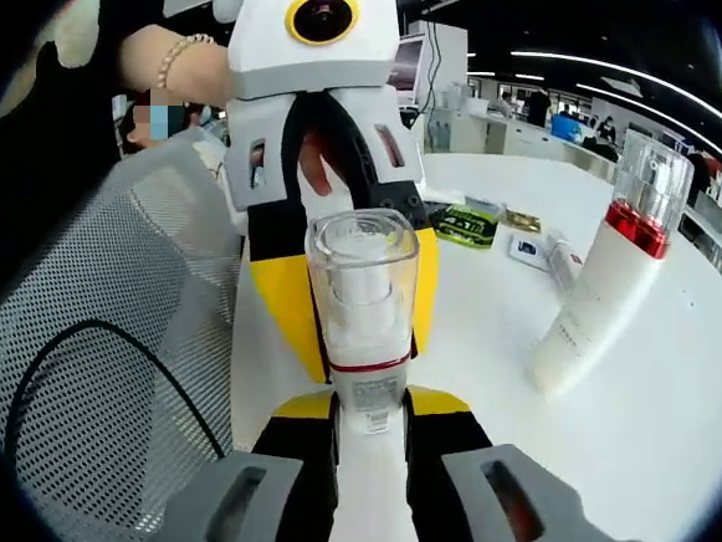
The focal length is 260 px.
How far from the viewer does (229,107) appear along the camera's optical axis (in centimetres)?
9.5

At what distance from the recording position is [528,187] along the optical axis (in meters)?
0.46

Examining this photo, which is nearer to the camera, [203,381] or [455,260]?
[203,381]

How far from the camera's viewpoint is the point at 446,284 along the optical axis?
0.23m

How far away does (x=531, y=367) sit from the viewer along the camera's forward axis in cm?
14.8

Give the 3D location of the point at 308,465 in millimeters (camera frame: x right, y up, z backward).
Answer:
(-15, -54, -57)

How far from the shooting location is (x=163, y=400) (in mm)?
140

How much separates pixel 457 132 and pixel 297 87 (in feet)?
12.56

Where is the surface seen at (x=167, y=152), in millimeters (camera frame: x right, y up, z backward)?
(-245, 149, -238)

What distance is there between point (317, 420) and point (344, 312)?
1.71 inches

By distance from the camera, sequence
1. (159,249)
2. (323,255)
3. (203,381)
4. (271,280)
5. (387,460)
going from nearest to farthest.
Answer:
(323,255) < (271,280) < (387,460) < (203,381) < (159,249)

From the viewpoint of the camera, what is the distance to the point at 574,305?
107mm

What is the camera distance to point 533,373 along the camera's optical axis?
144 millimetres

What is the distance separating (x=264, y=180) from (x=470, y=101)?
12.559 ft

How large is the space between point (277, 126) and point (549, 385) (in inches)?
8.46

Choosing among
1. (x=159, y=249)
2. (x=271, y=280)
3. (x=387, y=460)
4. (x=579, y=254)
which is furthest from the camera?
(x=579, y=254)

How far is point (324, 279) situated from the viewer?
2.58 inches

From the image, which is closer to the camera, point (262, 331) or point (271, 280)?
point (271, 280)

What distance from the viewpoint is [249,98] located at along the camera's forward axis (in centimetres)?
9.4

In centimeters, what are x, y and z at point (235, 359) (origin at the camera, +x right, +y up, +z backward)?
(-9.5, -6.6, -17.4)

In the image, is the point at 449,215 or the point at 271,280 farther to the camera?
the point at 449,215

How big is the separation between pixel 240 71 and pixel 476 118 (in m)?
3.82

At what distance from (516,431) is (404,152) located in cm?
16.9
